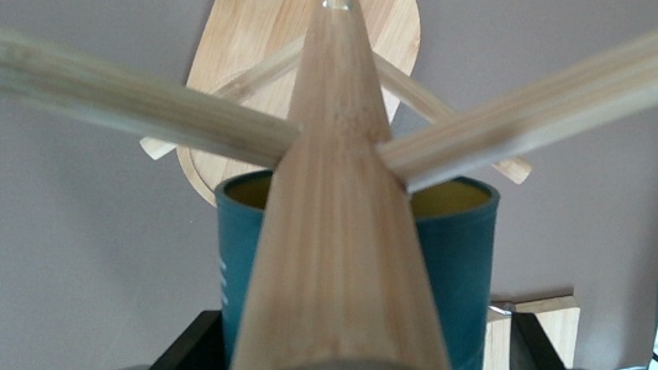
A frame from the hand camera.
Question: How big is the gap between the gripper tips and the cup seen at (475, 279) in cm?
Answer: 6.5

